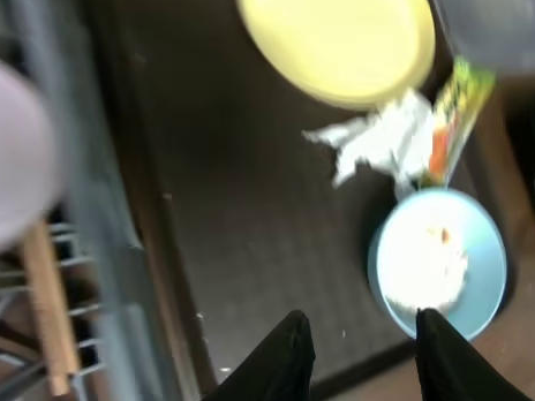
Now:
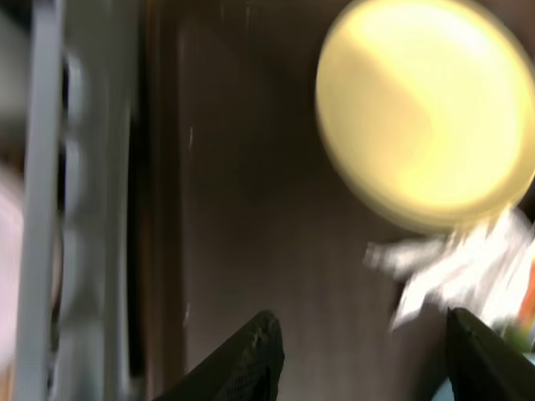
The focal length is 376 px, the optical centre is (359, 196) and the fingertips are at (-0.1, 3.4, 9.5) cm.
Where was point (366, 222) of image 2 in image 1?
[299, 115]
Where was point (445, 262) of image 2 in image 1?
[368, 133]
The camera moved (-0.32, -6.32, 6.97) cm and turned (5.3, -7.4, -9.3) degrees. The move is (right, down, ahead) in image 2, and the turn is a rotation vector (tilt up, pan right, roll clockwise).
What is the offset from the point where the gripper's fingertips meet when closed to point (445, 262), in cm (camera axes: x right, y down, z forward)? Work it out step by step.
Match in image 1: (368, 133)
Lens distortion: small
Without the rotation = (368, 133) rotated by (-5.3, 7.4, 9.3) degrees = (424, 174)
Parallax in y = 174 − 262 = -88 px
Pixels from centre = 174 − 196 = -22 px
Depth = (focal length × move down − pixels from centre × move ahead) / parallax = (376 × (-6.32) − (-22) × 6.97) / (-88) = (-2376.32 − (-153.34)) / (-88) = -2222.98 / (-88) = 25.3 cm
Right of the camera = (x − centre x) × depth / focal length = (445 − 359) × 25.3 / 376 = 5.8 cm
Down from the camera = (y − centre y) × depth / focal length = (262 − 196) × 25.3 / 376 = 4.4 cm
Offset = (right, down, depth) − fingertips = (5.8, 4.4, 25.3) − (-0.1, 3.4, 9.5) = (5.9, 1.0, 15.8) cm
If I closed now, would that point be between the fingertips? no
